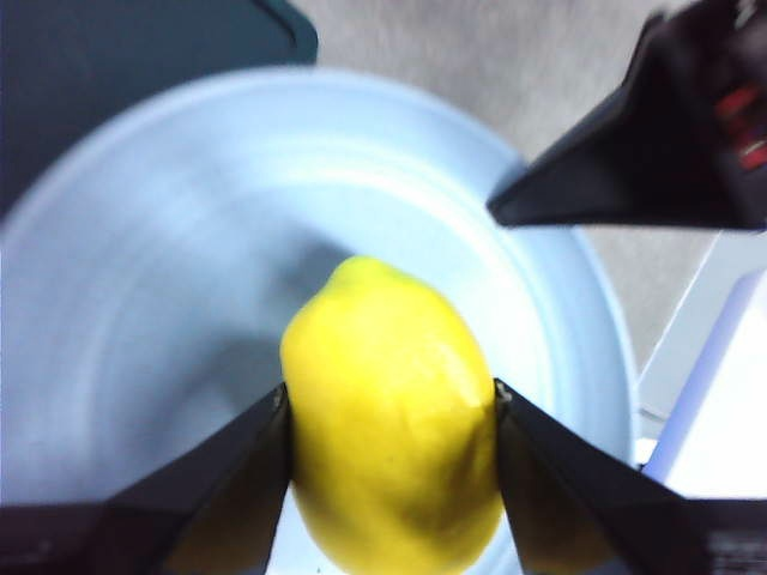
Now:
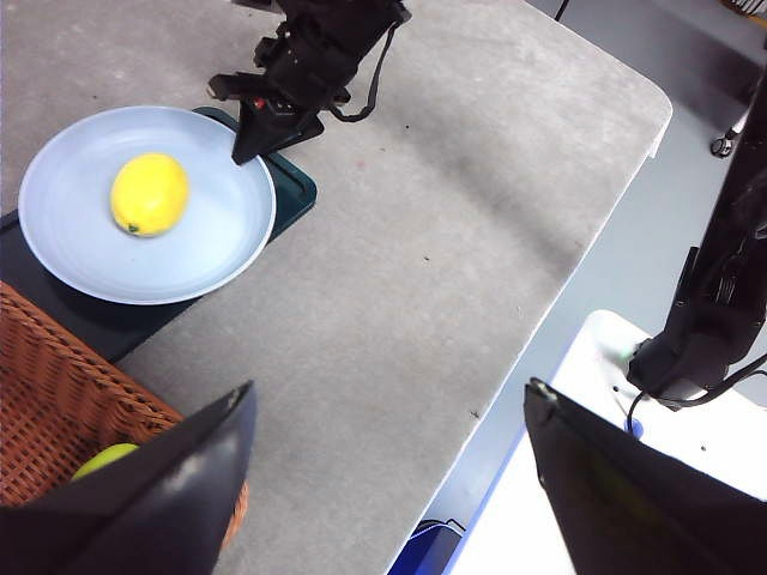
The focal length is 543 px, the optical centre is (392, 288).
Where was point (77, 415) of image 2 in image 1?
out of view
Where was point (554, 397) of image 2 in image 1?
on the gripper
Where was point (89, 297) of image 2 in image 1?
out of view
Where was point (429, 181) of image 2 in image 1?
[514, 25]
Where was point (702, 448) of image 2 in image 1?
out of view
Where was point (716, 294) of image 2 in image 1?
out of view
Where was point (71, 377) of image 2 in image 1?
out of view
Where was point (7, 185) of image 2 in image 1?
out of view
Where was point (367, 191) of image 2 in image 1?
[407, 42]
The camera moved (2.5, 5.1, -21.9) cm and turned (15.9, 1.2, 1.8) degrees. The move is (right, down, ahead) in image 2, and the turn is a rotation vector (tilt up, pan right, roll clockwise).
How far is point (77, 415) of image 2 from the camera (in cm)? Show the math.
In image 1: out of view, so can't triangulate
Estimated depth ≈ 37.9 cm
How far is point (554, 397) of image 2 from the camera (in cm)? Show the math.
In image 1: it moves with the camera, so can't triangulate
Estimated depth ≈ 11.7 cm
